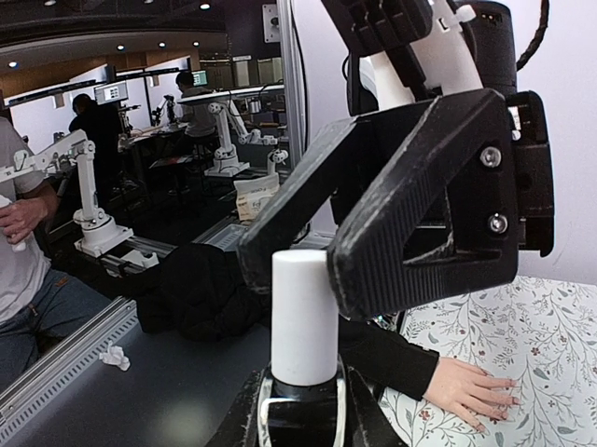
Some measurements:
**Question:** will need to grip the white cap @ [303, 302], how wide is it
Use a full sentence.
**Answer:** A grasp on the white cap @ [303, 302] requires a jaw opening of about 1.4 centimeters.

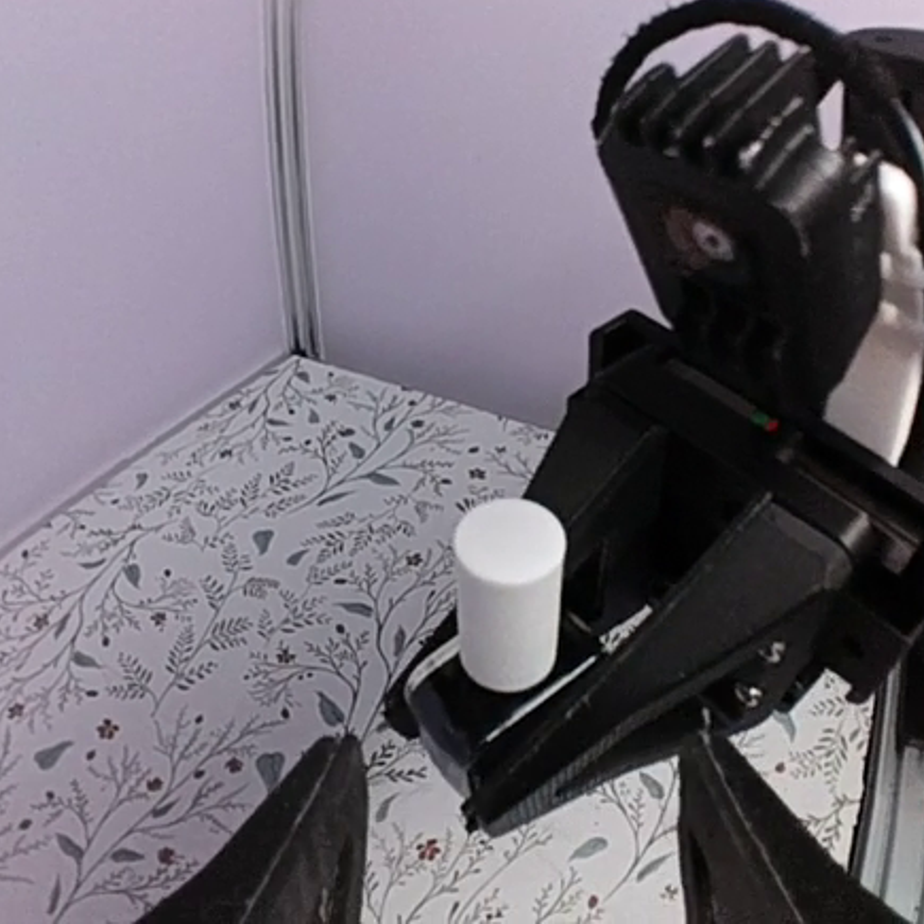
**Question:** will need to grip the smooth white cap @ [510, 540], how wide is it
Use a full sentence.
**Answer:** A grasp on the smooth white cap @ [510, 540] requires a jaw opening of about 1.4 centimeters.

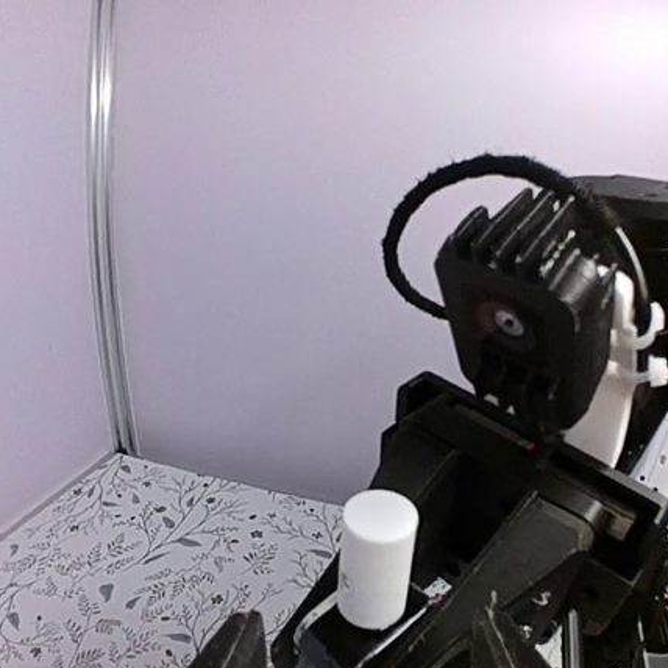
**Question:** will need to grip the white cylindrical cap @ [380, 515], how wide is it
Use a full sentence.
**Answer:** A grasp on the white cylindrical cap @ [380, 515] requires a jaw opening of about 1.5 centimeters.

